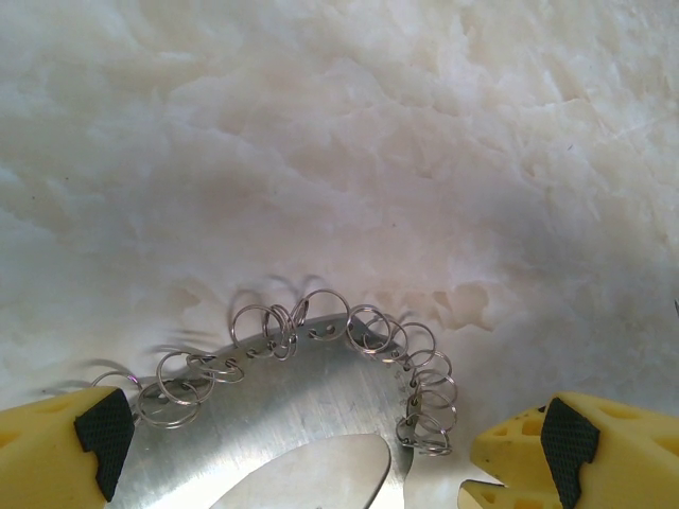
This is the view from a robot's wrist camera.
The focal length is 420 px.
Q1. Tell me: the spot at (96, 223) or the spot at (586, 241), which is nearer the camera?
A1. the spot at (96, 223)

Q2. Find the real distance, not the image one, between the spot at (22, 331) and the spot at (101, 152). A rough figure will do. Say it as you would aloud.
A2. seven centimetres

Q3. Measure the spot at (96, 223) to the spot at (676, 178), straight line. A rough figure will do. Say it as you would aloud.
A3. forty-four centimetres

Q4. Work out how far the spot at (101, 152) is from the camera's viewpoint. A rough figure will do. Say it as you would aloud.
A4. seventeen centimetres

